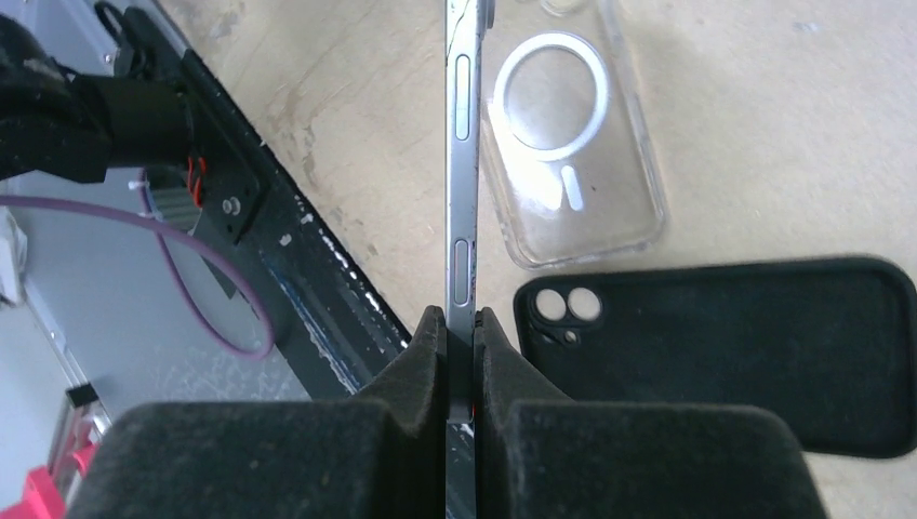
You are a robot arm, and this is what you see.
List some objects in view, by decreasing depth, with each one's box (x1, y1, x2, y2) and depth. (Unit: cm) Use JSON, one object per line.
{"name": "clear phone case", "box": [481, 0, 666, 268], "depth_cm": 21.5}
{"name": "black phone case", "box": [515, 257, 917, 458], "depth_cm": 17.4}

